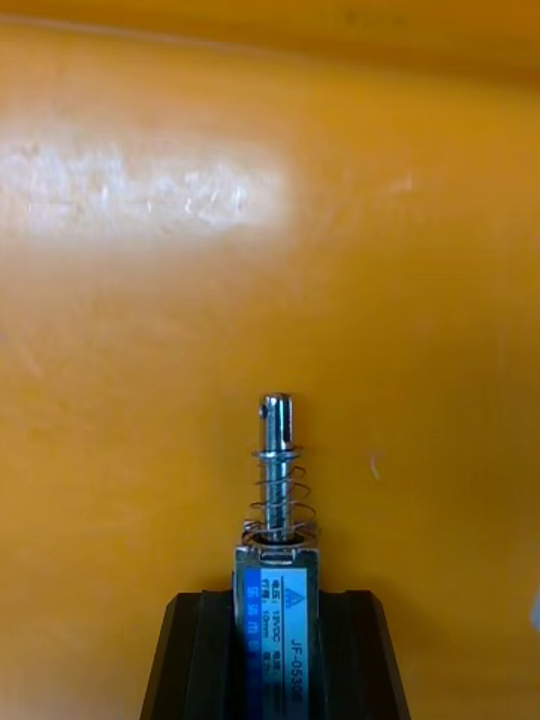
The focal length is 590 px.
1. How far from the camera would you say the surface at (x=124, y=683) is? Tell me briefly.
Somewhere near 11.0 centimetres.
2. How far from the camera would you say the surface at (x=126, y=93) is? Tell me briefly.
Somewhere near 10.3 centimetres.
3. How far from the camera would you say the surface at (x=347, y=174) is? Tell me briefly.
Somewhere near 10.2 centimetres.
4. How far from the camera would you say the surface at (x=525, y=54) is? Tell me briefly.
Somewhere near 9.5 centimetres.
